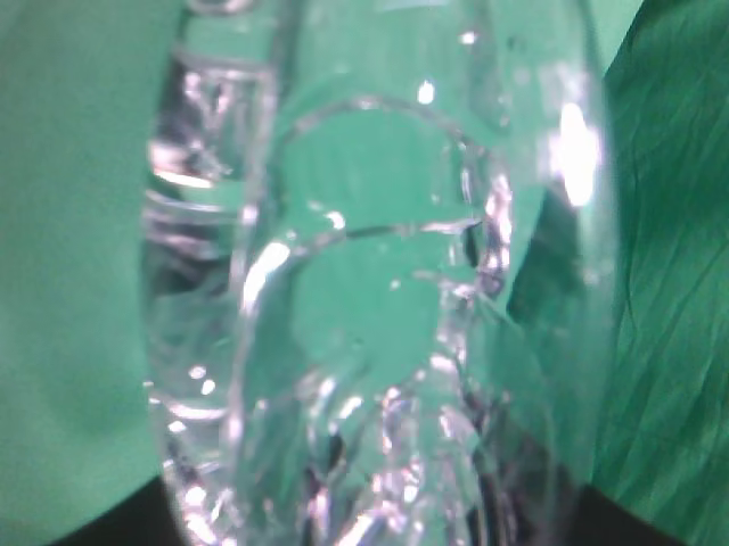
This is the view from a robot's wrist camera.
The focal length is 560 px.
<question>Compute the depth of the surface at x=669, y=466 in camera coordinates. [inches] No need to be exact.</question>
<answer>About 14 inches</answer>
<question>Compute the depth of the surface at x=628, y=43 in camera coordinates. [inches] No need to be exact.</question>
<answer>About 19 inches</answer>
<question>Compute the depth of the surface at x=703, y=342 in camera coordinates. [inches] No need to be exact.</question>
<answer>About 15 inches</answer>
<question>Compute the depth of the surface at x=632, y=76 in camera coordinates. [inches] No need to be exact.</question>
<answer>About 18 inches</answer>
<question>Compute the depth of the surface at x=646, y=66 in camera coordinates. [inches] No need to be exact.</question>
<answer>About 18 inches</answer>
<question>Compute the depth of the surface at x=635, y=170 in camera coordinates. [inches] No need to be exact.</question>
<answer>About 17 inches</answer>
